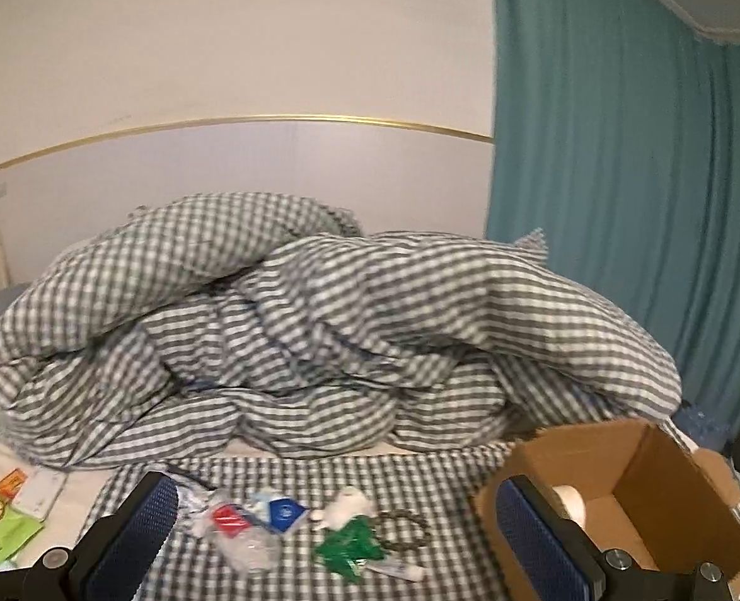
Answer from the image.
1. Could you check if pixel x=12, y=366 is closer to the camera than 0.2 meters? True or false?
False
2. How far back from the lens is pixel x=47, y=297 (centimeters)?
I'd estimate 35.8 centimeters.
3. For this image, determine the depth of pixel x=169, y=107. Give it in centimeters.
Its depth is about 110.3 centimeters.
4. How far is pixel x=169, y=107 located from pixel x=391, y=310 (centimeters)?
Just about 114.9 centimeters.
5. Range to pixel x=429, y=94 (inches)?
It's about 49.6 inches away.
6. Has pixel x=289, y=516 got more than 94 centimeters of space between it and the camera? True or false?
False
